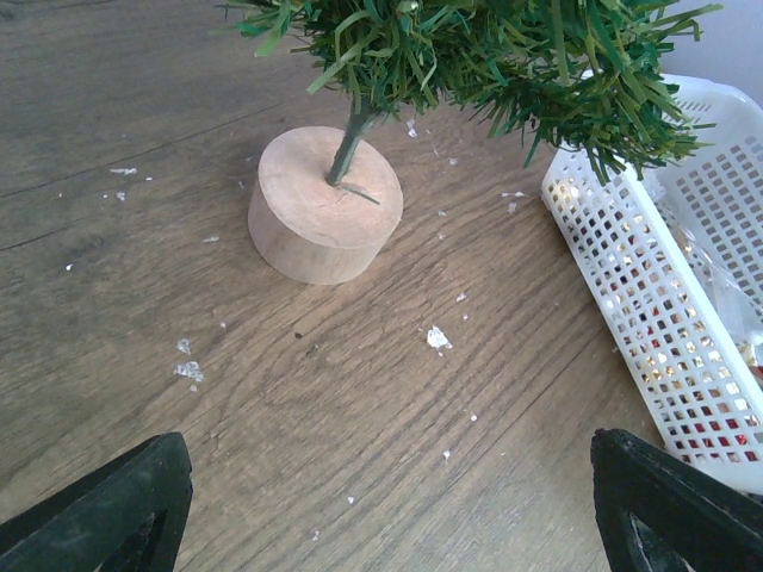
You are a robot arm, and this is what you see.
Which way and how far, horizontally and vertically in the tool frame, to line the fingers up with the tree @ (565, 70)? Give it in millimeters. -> 50 mm right, then 73 mm up
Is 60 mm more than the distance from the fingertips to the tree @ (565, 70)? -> no
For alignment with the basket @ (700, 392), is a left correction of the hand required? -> no
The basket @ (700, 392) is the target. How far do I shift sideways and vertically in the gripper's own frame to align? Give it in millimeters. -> 209 mm right, then 120 mm down
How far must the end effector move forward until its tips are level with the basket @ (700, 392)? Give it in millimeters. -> 179 mm
